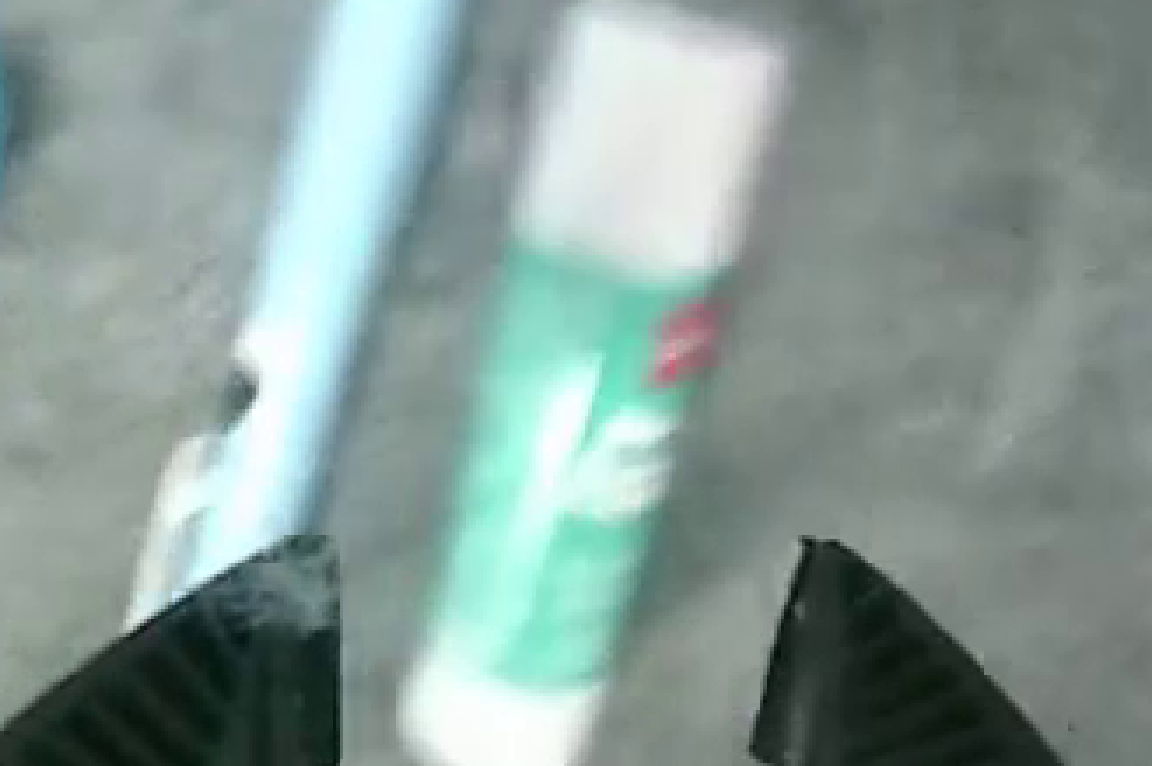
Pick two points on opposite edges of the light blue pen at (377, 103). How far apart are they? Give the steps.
True size: about 1.4 cm
Edge pixels: (302, 83), (440, 120)
Apparent size = sqrt((440 - 302)^2 + (120 - 83)^2) = 143 px
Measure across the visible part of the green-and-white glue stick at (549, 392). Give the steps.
True size: about 2.1 cm
Edge pixels: (476, 374), (680, 426)
Apparent size = sqrt((680 - 476)^2 + (426 - 374)^2) = 211 px
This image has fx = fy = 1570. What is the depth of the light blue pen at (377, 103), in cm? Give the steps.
Distance = focal length * true size / apparent size = 1570 * 1.4 / 143 = 15.4 cm
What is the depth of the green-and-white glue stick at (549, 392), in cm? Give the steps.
Distance = focal length * true size / apparent size = 1570 * 2.1 / 211 = 15.6 cm
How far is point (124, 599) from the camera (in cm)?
17.8
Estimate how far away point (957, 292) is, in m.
0.162
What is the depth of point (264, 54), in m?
0.156
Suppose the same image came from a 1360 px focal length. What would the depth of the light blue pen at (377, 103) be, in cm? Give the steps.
Distance = focal length * true size / apparent size = 1360 * 1.4 / 143 = 13.3 cm
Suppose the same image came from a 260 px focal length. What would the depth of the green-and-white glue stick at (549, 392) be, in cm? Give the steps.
Distance = focal length * true size / apparent size = 260 * 2.1 / 211 = 2.6 cm
